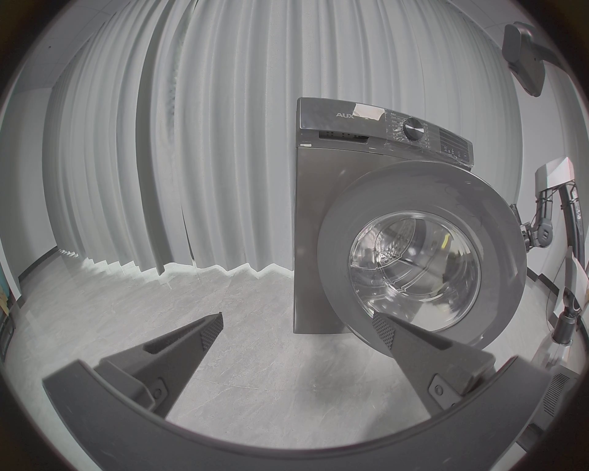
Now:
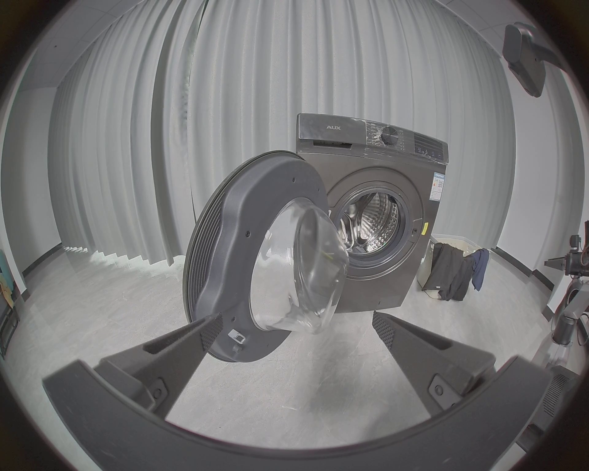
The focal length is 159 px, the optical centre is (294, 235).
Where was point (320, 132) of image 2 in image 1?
[327, 120]
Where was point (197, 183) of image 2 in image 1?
[186, 185]
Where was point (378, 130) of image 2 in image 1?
[399, 122]
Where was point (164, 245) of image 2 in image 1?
[152, 252]
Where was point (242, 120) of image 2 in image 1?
[235, 114]
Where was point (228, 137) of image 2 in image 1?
[220, 133]
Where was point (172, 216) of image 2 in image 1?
[160, 221]
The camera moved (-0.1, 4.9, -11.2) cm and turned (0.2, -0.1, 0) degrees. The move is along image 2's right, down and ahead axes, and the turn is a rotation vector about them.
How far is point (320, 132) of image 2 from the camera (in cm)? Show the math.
In image 1: (327, 120)
Lens distortion: too large to triangulate
Depth by eye ≈ 42.5 cm
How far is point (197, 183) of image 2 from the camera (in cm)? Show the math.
In image 1: (186, 185)
Lens distortion: too large to triangulate
Depth by eye ≈ 92.1 cm
